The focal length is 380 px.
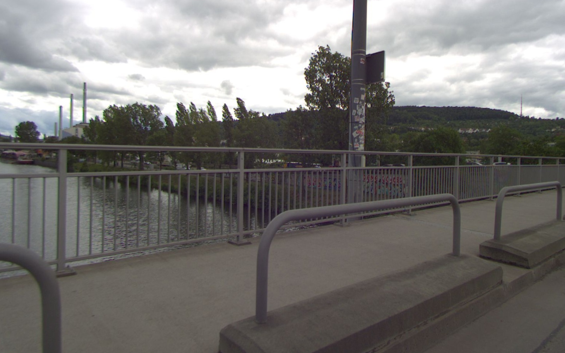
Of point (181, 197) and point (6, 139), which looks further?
point (181, 197)

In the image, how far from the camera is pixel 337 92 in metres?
68.8

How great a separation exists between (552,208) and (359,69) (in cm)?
606

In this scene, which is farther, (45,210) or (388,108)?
(388,108)

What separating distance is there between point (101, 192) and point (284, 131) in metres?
73.3

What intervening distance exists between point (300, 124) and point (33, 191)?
74.0 meters

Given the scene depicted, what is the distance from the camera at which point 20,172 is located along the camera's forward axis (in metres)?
3.77

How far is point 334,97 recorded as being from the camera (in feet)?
216

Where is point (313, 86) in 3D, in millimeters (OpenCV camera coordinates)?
(5408, -14823, 65069)

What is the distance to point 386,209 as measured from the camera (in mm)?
7849

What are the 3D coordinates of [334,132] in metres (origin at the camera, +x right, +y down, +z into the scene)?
(8.36, -6.70, 60.60)

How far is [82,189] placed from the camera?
4.13 metres

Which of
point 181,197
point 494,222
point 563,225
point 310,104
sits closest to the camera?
point 181,197

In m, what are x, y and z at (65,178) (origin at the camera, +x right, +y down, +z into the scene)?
(-2.26, 0.01, 4.02)

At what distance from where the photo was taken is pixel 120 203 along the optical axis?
426 cm

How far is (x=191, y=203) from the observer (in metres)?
4.93

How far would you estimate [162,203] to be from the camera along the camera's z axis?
4.72m

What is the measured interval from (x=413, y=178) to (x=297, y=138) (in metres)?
70.5

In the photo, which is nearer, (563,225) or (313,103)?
(563,225)

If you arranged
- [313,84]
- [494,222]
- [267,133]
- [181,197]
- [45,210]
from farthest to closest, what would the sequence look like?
[267,133] > [313,84] > [494,222] > [181,197] > [45,210]

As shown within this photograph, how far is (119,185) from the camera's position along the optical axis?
4.41 meters

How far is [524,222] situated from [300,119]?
68.8m

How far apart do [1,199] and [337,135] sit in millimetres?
57942
